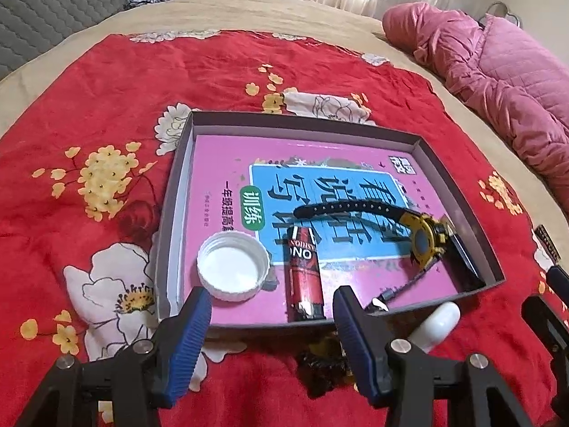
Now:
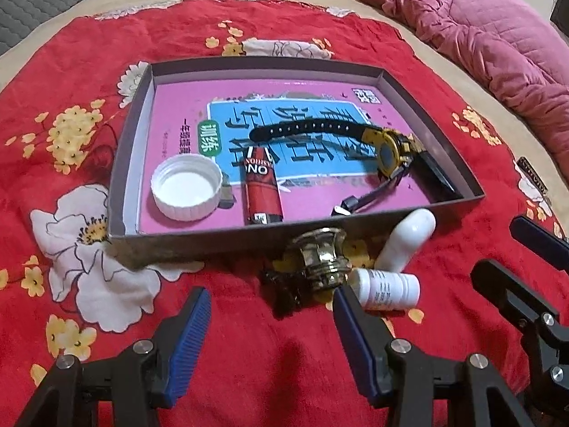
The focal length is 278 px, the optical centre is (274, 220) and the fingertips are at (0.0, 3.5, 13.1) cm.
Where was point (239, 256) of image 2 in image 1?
[280, 340]
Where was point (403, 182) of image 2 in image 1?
[433, 267]
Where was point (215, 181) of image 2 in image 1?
[260, 264]
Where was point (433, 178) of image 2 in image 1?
[460, 261]
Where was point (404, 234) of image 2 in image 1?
[431, 329]
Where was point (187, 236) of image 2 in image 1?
[234, 324]
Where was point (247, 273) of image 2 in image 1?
[286, 355]
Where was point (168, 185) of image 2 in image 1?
[213, 260]
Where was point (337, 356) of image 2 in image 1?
out of view
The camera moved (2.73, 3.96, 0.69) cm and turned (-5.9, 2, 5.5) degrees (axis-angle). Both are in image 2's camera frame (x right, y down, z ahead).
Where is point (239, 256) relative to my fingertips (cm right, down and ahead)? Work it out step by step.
Same point in image 1: (280, 340)
Lens distortion: too large to triangulate
Depth by eye ~ 18.3 cm
Right of the camera = (x - centre x) * depth / focal length = (239 - 274) * 18.3 / 278 = -2.3 cm
Down from the camera = (y - centre y) * depth / focal length = (256 - 220) * 18.3 / 278 = 2.4 cm
Offset = (right, down, depth) - fingertips = (-2.3, 2.4, 18.3) - (0.0, 3.5, 13.1) = (-2.3, -1.1, 5.2) cm
Between the fingers? no
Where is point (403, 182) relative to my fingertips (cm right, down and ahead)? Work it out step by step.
Same point in image 1: (433, 267)
Lens distortion: too large to triangulate
Depth by eye ~ 23.7 cm
Right of the camera ~ 12.0 cm
Down from the camera ~ -3.5 cm
Offset = (right, down, depth) - fingertips = (12.0, -3.5, 23.7) - (0.0, 3.5, 13.1) = (12.0, -7.0, 10.6) cm
Between the fingers? no
